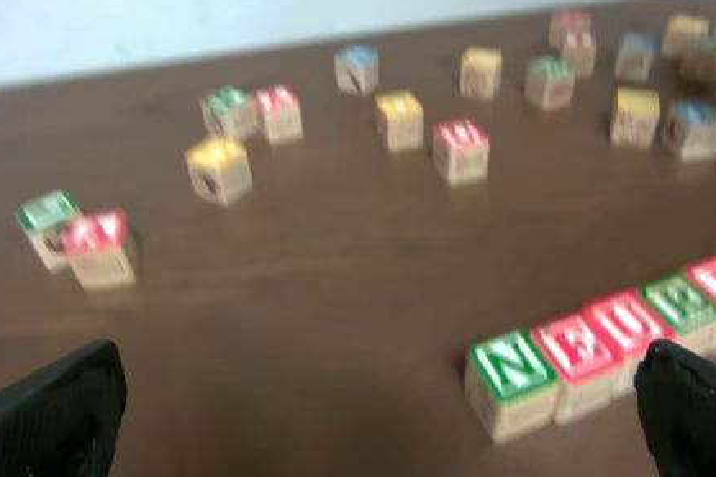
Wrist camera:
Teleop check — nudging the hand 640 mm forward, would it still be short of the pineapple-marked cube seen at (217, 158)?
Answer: nope
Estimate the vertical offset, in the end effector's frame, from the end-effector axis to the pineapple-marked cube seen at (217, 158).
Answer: down by 70 mm
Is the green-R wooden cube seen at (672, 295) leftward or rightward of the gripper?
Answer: right
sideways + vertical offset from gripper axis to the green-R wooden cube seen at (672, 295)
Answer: right by 141 mm, down by 87 mm
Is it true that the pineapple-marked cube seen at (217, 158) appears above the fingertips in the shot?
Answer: yep
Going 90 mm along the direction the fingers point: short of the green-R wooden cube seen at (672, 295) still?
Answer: yep
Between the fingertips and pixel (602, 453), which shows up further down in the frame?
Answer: pixel (602, 453)
